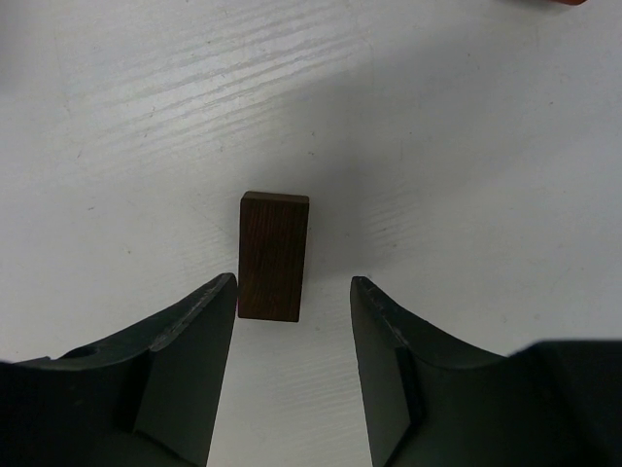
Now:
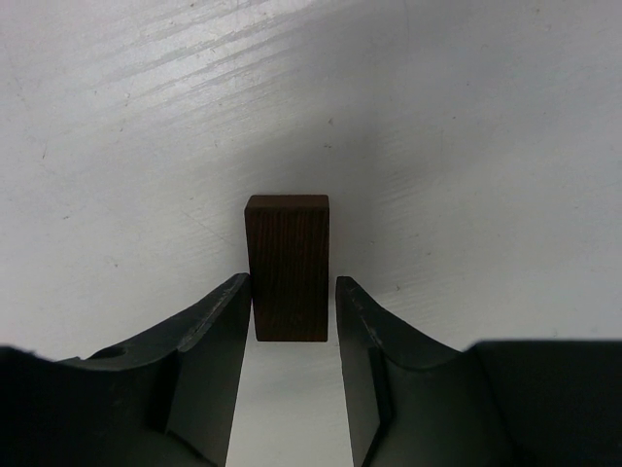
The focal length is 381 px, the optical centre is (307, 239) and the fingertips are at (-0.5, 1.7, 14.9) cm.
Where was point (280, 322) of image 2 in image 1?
[260, 301]
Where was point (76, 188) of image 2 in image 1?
[102, 183]
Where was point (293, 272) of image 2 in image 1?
[278, 255]
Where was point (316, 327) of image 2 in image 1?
[290, 307]
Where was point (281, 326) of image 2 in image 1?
[260, 304]
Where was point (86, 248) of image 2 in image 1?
[104, 236]
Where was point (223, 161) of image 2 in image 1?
[225, 164]
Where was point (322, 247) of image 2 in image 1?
[303, 233]
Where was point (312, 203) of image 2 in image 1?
[295, 200]
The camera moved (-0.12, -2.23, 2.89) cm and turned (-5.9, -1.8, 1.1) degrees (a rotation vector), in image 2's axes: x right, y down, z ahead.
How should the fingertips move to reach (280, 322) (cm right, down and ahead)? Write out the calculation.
Same point in image 1: (260, 301)
Lens distortion: small
Corrected for the turn = (260, 301) rotated by (5.9, 1.8, -1.1) degrees = (273, 262)
Parallax in y = 262 - 322 = -60 px
Pixels from centre = 262 - 239 = 23 px
Depth = (focal length * move down - pixels from centre * move ahead) / parallax = (381 * (-2.23) - 23 * 2.89) / (-60) = (-849.63 - 66.47) / (-60) = -916.1 / (-60) = 15.3 cm
Right of the camera = (x - centre x) * depth / focal length = (280 - 307) * 15.3 / 381 = -1.1 cm
Down from the camera = (y - centre y) * depth / focal length = (322 - 239) * 15.3 / 381 = 3.3 cm
Offset = (right, down, depth) - fingertips = (-1.1, 3.3, 15.3) - (-0.5, 1.7, 14.9) = (-0.6, 1.6, 0.4) cm
Would the fingertips close on that exact spot? maybe
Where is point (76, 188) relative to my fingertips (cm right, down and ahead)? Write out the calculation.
Same point in image 1: (102, 183)
Lens distortion: small
Corrected for the turn = (102, 183) rotated by (5.9, 1.8, -1.1) degrees = (112, 147)
Parallax in y = 147 - 188 = -41 px
Pixels from centre = 147 - 239 = -92 px
Depth = (focal length * move down - pixels from centre * move ahead) / parallax = (381 * (-2.23) - (-92) * 2.89) / (-41) = (-849.63 - (-265.88)) / (-41) = -583.75 / (-41) = 14.2 cm
Right of the camera = (x - centre x) * depth / focal length = (76 - 307) * 14.2 / 381 = -8.6 cm
Down from the camera = (y - centre y) * depth / focal length = (188 - 239) * 14.2 / 381 = -1.9 cm
Offset = (right, down, depth) - fingertips = (-8.6, -1.9, 14.2) - (-0.5, 1.7, 14.9) = (-8.1, -3.6, -0.7) cm
Would the fingertips close on that exact spot? no
